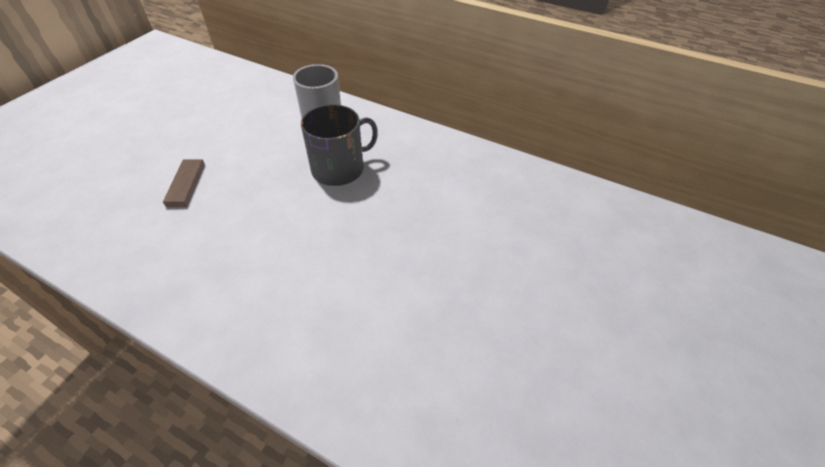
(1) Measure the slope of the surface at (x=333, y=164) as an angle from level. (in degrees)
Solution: 90 deg
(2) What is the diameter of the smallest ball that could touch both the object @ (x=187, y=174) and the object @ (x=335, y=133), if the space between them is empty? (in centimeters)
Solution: 18.2 cm
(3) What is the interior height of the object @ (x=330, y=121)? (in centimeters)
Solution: 9.4 cm
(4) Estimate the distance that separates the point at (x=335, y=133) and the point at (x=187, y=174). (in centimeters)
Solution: 25.1 cm
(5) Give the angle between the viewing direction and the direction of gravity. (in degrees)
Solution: 40 deg
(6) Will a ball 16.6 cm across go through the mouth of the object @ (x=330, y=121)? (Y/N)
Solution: N
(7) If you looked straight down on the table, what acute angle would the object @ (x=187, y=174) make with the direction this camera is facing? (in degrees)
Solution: 3 deg
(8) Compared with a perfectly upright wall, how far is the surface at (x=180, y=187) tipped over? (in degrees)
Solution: 90 deg
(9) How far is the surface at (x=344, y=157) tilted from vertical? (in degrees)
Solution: 0 deg
